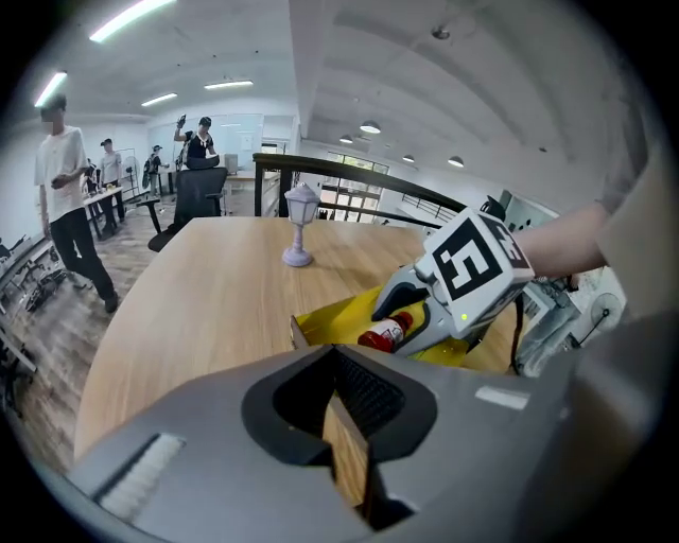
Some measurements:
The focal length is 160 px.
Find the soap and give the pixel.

no soap in this image

From where this photo was taken, how far away is the box in mm? Roughly is fine. Don't use digits.

two hundred sixty-nine millimetres

Is the bottle set back farther from the camera than the spot at pixel (x=230, y=144)? True or false?

false

Check which of the spot at pixel (x=476, y=222) and the spot at pixel (x=455, y=249) is farther from the camera.

the spot at pixel (x=455, y=249)

Straight-line distance, the spot at pixel (x=245, y=161) to the spot at pixel (x=210, y=213) in mm? Roughly is fine. Don't use digits.

four thousand ninety-six millimetres

